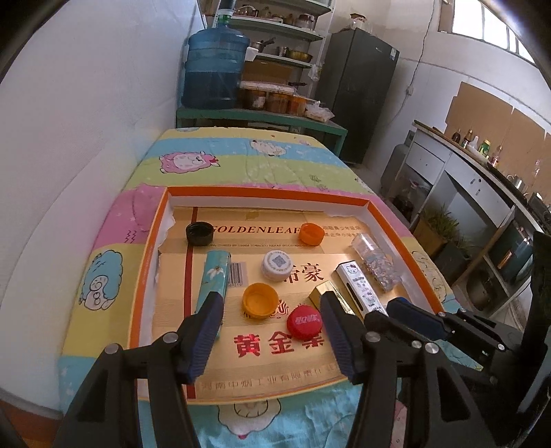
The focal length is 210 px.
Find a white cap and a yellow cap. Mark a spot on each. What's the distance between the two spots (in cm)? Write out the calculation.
White cap: at (276, 264), depth ≈ 19.9 cm
Yellow cap: at (260, 299), depth ≈ 17.6 cm
Difference in the image plane ≈ 3.1 cm
Depth difference = 19.9 - 17.6 = 2.3 cm
Straight-line distance = √(difference in the image plane² + depth difference²) = √(3.1² + 2.3²) = 3.9 cm
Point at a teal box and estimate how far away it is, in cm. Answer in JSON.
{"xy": [214, 279], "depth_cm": 17.4}
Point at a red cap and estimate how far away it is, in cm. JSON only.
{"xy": [305, 322], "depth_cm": 16.4}
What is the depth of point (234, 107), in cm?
79.4
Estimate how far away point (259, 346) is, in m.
0.154
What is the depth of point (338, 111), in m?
1.643
